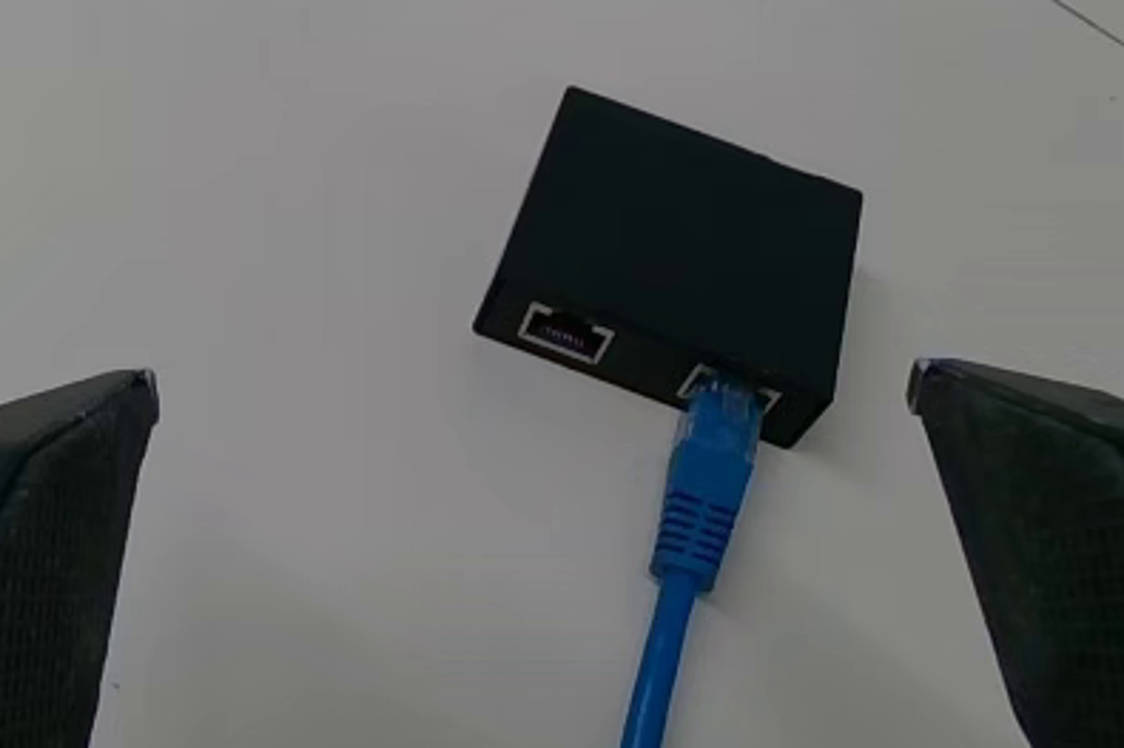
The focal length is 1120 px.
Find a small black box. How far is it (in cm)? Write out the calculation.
Position in the image: (670, 257)
Opposite edges: (521, 207), (841, 326)
Apparent size = √((841 - 521)² + (326 - 207)²) = 341 px
Real size ≈ 5.4 cm
Distance from the camera = focal length · real size / apparent size = 1120 · 5.4 / 341 = 17.7 cm
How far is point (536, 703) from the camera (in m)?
0.161
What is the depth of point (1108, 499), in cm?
7.4
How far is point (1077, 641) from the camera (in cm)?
7.7
